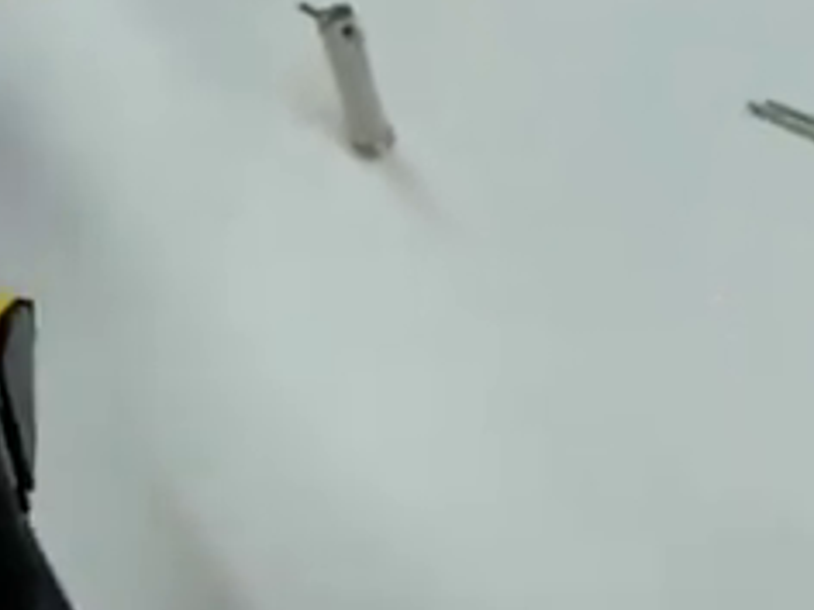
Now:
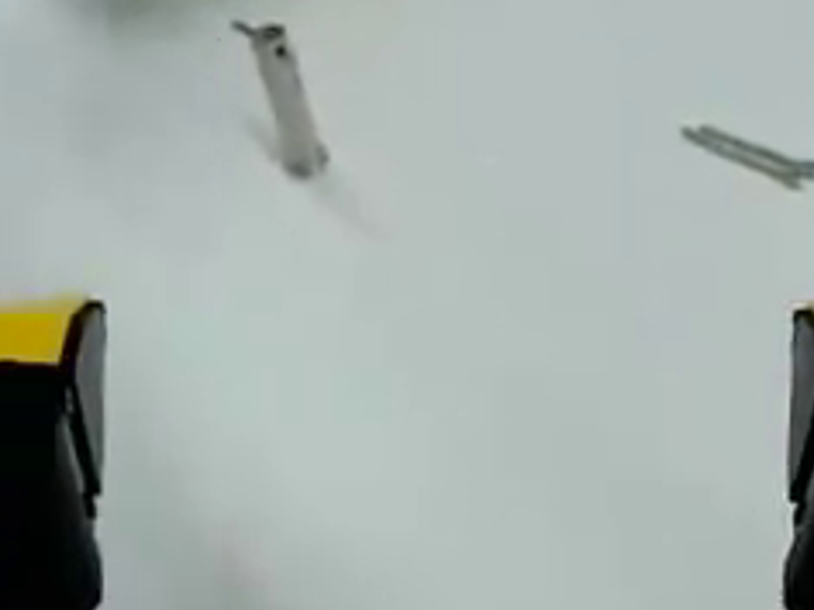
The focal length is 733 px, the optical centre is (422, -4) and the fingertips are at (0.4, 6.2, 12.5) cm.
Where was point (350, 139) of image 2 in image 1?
[411, 119]
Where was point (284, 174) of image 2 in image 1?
[352, 154]
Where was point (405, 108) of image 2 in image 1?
[470, 87]
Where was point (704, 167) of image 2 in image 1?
[766, 143]
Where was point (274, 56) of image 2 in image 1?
[341, 37]
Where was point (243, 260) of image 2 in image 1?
[312, 240]
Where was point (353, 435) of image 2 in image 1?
[422, 414]
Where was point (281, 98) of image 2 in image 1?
[348, 78]
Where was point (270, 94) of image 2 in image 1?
[337, 75]
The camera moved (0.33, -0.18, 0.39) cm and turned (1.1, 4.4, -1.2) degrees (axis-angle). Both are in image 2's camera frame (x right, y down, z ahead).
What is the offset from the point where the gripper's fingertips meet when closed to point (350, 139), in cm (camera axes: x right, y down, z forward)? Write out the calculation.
Same point in image 1: (411, 119)
Lens distortion: small
With the camera's turn undone = (411, 119) rotated by (-1.1, -4.4, 1.2) degrees = (352, 133)
Disparity in y = 133 - 139 = -6 px, too small to triangulate
Depth ≈ 29.1 cm
Right of the camera = (x - centre x) × depth / focal length = (350 - 422) × 29.1 / 733 = -2.9 cm
Down from the camera = (y - centre y) × depth / focal length = (139 - (-4)) × 29.1 / 733 = 5.7 cm
Offset = (right, down, depth) - fingertips = (-2.9, 5.7, 29.1) - (0.4, 6.2, 12.5) = (-3.3, -0.5, 16.6) cm
Between the fingers? no
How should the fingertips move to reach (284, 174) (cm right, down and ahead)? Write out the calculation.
Same point in image 1: (352, 154)
Lens distortion: small
With the camera's turn undone = (352, 154) rotated by (-1.1, -4.4, 1.2) degrees = (291, 168)
Disparity in x = 291 - 284 = 7 px, too small to triangulate
Depth ≈ 27.7 cm
Right of the camera ≈ -5.4 cm
Down from the camera ≈ 7.0 cm
Offset = (right, down, depth) - fingertips = (-5.4, 7.0, 27.7) - (0.4, 6.2, 12.5) = (-5.8, 0.8, 15.2) cm
Between the fingers? no
